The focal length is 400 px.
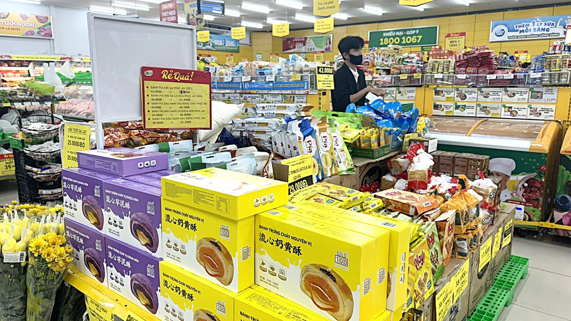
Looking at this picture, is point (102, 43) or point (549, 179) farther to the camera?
point (549, 179)

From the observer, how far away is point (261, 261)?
49.9 inches

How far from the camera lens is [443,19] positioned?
1355 centimetres

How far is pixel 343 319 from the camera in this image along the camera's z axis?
1.09 m

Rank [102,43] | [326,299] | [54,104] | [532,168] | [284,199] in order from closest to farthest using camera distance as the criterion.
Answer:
[326,299], [284,199], [102,43], [532,168], [54,104]

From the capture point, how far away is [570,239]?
14.1 ft

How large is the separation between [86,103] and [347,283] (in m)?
3.83

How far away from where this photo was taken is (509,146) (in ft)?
13.4

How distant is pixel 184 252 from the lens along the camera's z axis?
4.54 ft

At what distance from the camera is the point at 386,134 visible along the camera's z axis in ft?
11.6

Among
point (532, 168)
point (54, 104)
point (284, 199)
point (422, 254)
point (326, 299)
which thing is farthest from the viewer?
point (54, 104)

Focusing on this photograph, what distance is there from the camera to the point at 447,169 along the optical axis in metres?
3.60

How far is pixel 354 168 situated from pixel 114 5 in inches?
468

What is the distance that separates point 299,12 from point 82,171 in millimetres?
12796

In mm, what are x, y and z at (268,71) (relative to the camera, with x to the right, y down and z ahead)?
(-241, -1272, 5785)

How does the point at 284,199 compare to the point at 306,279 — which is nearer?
the point at 306,279

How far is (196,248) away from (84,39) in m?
14.1

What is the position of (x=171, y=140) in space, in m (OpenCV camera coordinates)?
(-0.65, -0.12, 2.30)

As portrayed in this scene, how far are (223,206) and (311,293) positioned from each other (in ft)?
1.17

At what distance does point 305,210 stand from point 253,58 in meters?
18.8

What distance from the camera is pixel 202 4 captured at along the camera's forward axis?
8.66 metres

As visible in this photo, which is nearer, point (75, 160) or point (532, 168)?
point (75, 160)

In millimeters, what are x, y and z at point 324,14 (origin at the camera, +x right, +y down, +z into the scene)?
(800, -3015, 8352)
